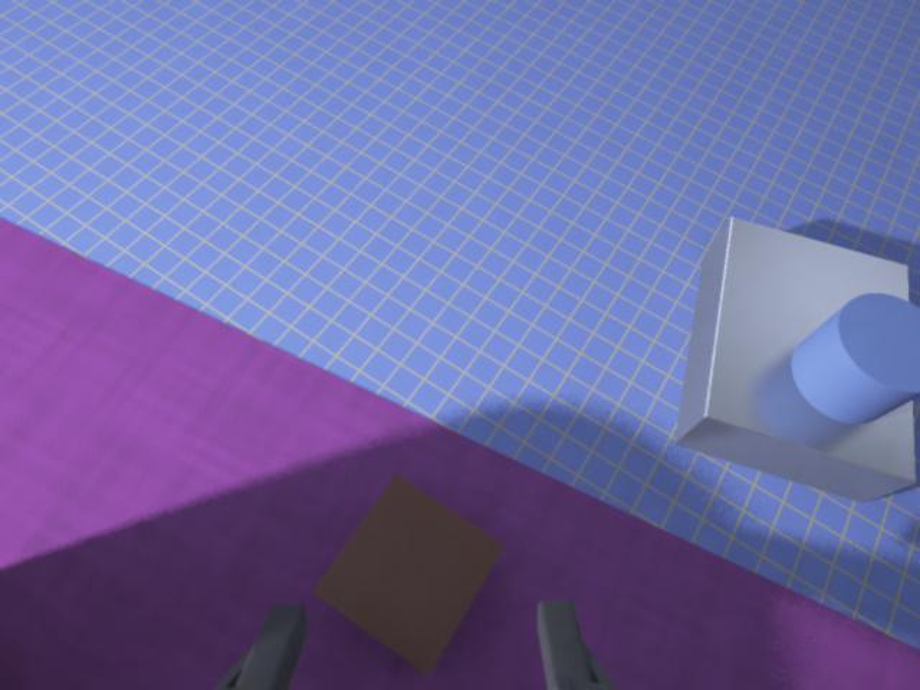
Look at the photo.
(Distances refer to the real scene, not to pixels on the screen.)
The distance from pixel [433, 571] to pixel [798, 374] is 13cm.
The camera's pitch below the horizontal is 62 degrees.
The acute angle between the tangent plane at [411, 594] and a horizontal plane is 0 degrees.
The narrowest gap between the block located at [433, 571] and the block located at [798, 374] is 7cm.
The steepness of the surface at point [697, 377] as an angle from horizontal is 90 degrees.
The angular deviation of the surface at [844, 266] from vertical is 90 degrees.
